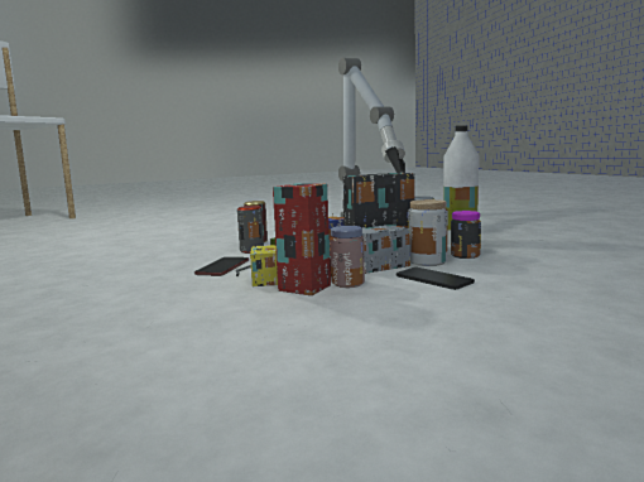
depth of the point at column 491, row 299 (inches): 31.1
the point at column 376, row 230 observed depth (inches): 39.4
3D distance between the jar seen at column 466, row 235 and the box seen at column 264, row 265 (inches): 18.7
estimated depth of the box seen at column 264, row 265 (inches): 35.6
